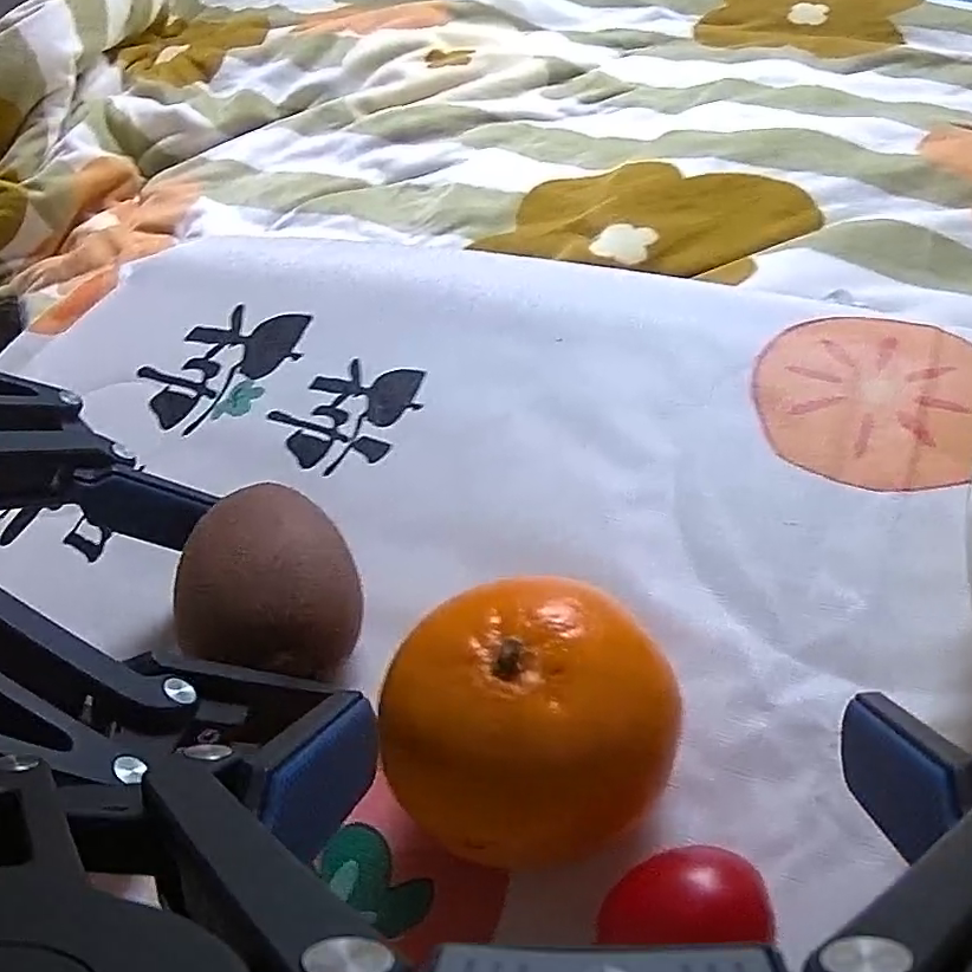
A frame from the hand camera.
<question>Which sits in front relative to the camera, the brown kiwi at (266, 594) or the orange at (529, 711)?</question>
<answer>orange</answer>
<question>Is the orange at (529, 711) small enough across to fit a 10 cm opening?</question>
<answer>Yes</answer>
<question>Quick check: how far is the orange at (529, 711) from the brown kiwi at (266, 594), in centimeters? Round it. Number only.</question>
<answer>8</answer>
